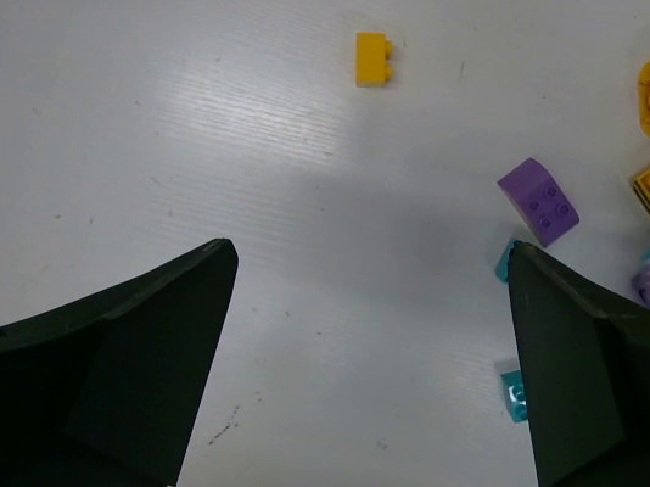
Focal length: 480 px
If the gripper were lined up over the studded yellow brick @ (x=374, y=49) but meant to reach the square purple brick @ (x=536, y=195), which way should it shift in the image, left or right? right
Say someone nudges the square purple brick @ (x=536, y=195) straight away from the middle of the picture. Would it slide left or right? right
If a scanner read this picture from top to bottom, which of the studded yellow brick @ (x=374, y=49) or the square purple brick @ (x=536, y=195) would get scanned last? the square purple brick
